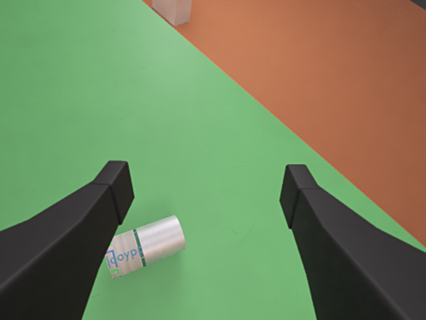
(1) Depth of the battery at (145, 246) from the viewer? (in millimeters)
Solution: That's 157 millimeters.
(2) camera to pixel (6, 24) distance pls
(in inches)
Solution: Estimated at 10.2 inches.
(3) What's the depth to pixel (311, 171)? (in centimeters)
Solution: Depth: 25.2 centimeters.
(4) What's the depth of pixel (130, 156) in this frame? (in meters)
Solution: 0.214 meters.
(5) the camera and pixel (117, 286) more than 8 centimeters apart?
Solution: yes
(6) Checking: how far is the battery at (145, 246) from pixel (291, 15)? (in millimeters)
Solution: Best guess: 2667 millimeters.
